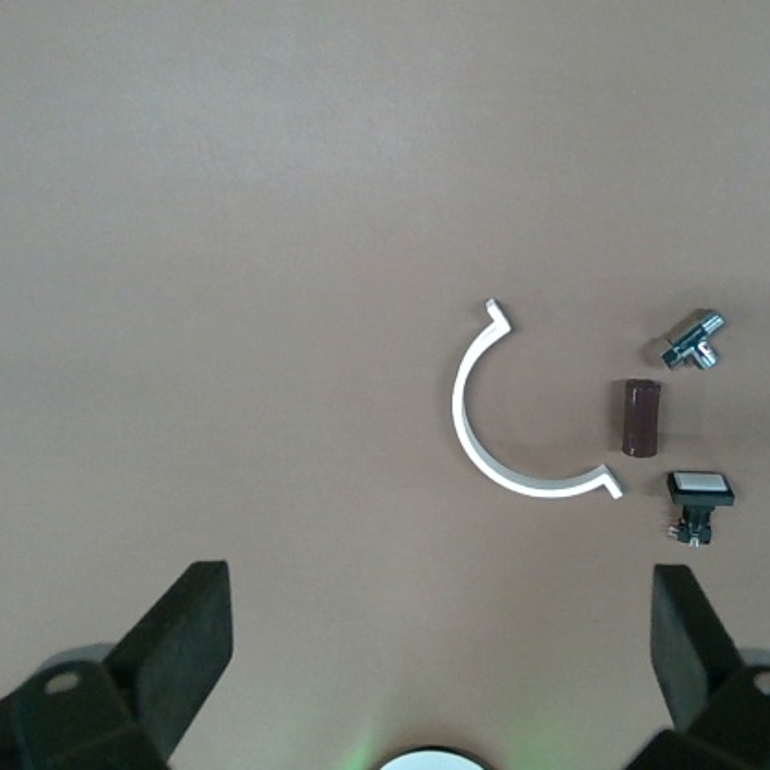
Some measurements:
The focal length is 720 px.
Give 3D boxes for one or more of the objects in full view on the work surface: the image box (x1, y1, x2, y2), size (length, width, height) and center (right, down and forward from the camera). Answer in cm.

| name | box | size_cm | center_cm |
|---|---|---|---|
| dark brown cylinder | [622, 379, 663, 458] | [6.1, 2.7, 2.5] | [21.4, 2.6, 58.5] |
| black electronic component | [667, 471, 735, 548] | [6.6, 5.1, 3.2] | [26.6, 10.9, 59.3] |
| white curved plastic part | [452, 299, 622, 499] | [19.4, 9.3, 2.2] | [11.1, 3.3, 60.8] |

